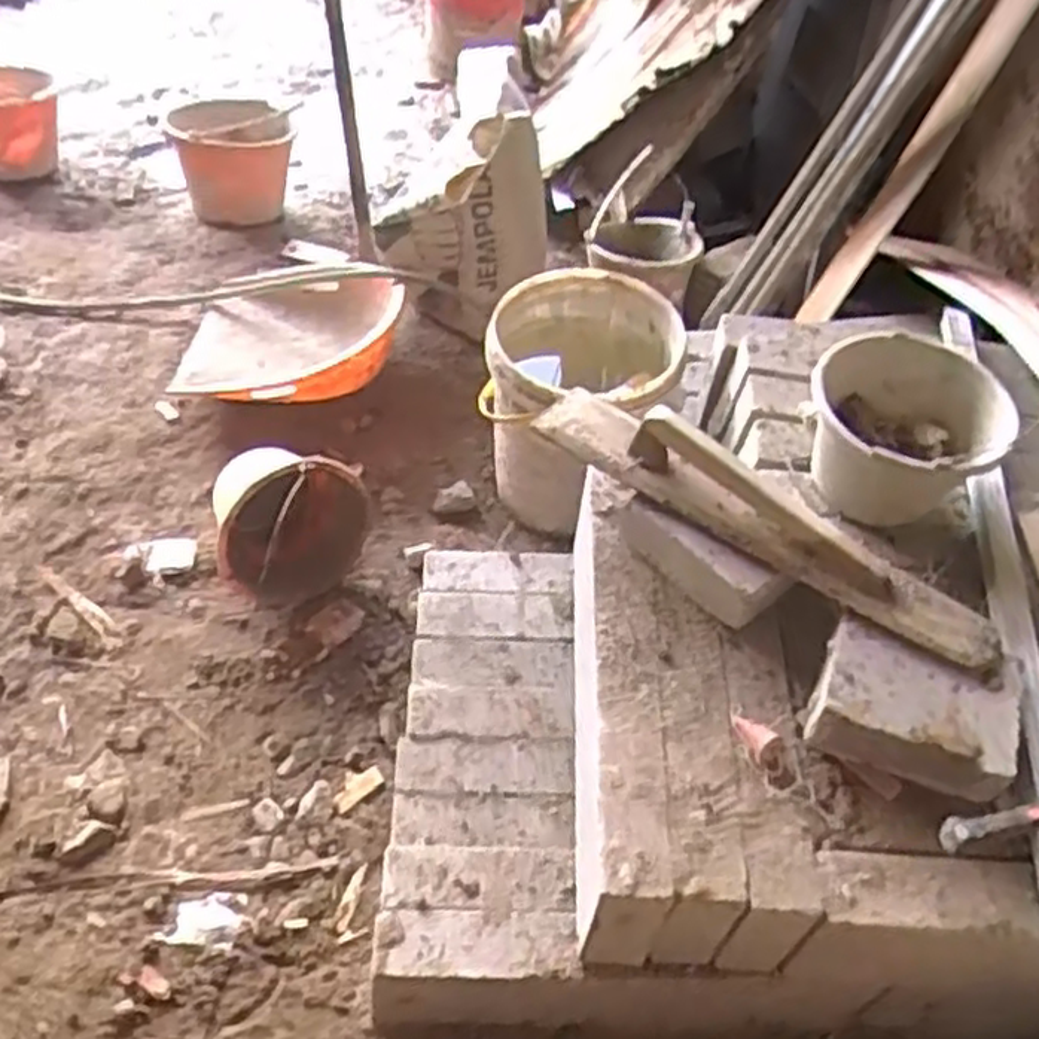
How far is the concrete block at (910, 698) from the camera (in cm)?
110.4
